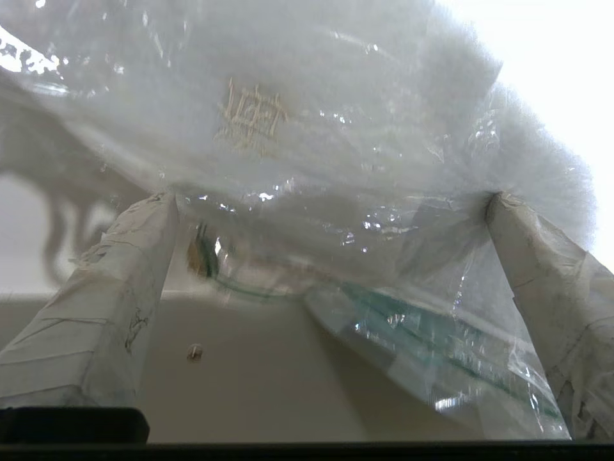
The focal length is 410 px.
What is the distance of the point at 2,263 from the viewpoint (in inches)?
7.57

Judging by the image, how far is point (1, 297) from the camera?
0.200 metres

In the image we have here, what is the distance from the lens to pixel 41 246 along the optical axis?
186 mm

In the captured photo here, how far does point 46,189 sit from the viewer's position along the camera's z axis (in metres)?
0.166
